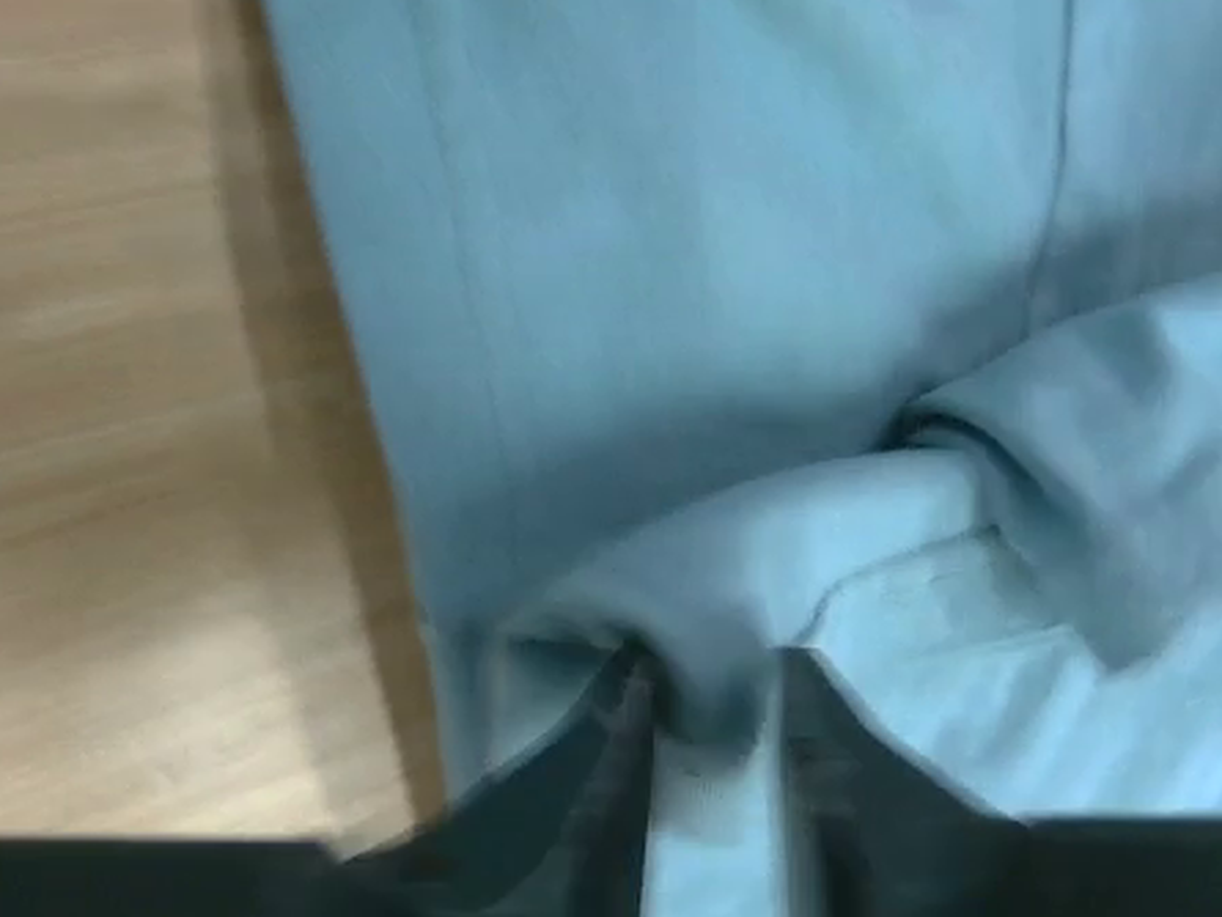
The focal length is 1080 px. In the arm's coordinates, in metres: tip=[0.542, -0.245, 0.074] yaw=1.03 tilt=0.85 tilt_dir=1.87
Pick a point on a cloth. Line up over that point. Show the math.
Cloth: at (794, 221)
Where the gripper would land: (541, 565)
Gap right in the image ≈ 0.044 m
Gap up in the image ≈ 0.058 m
Image right, in the arm's axes = (cos(yaw), sin(yaw)) = (cos(1.03), sin(1.03)) = (0.515, 0.857)
Image up, in the arm's axes = (-sin(yaw), cos(yaw)) = (-0.857, 0.515)
Move = gap right * image right + gap up * image up = 0.044 * (0.515, 0.857) + 0.058 * (-0.857, 0.515) = (-0.027, 0.068) m
Target = tip + move = (0.542, -0.245) + (-0.027, 0.068) = (0.515, -0.177) m
Distance to move = sqrt((-0.027)^2 + 0.068^2) = 0.073 m
Lined up before moving (within 0.02 m)? 0.073 >= 0.02, so no
